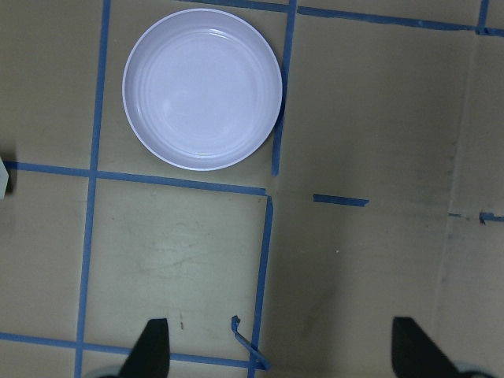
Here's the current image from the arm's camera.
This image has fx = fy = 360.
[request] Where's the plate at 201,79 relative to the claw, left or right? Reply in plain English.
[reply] Left for the plate at 201,79.
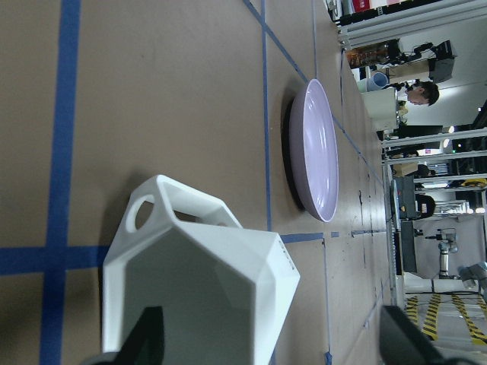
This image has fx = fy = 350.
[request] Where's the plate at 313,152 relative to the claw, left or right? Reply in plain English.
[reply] Right for the plate at 313,152.
